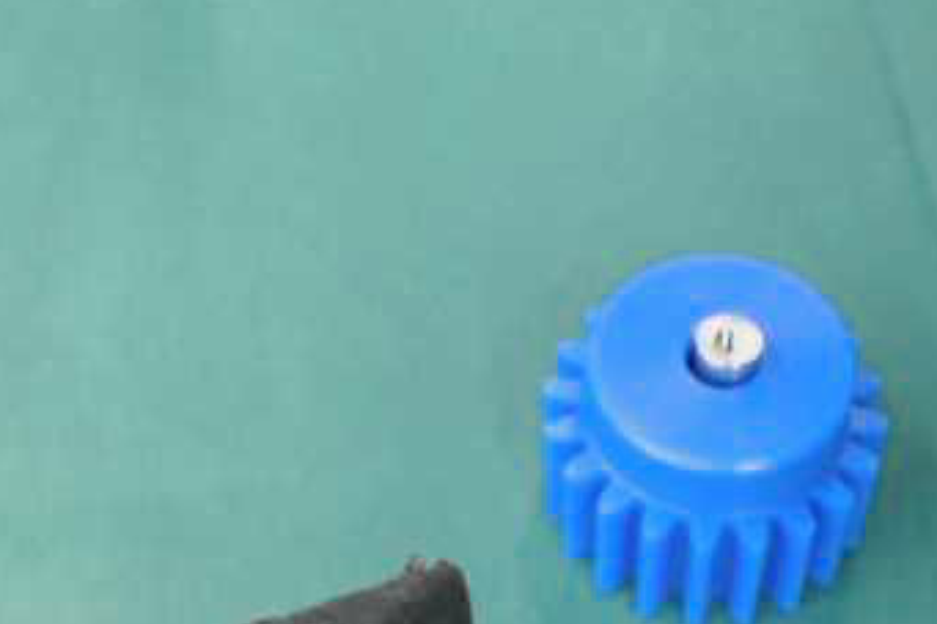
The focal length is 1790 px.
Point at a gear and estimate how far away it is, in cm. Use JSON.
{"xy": [718, 446], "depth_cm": 31.0}
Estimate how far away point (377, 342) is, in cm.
37.1
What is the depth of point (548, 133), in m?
0.406
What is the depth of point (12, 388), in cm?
35.7
